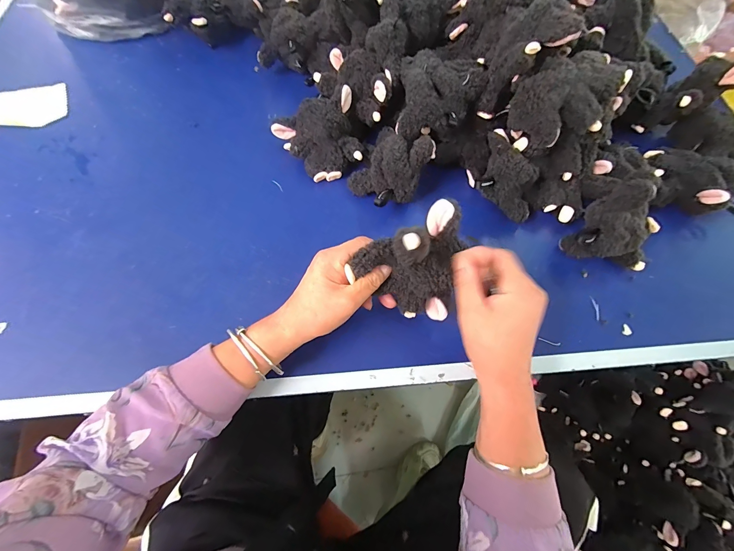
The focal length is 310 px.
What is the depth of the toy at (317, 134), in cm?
45.2
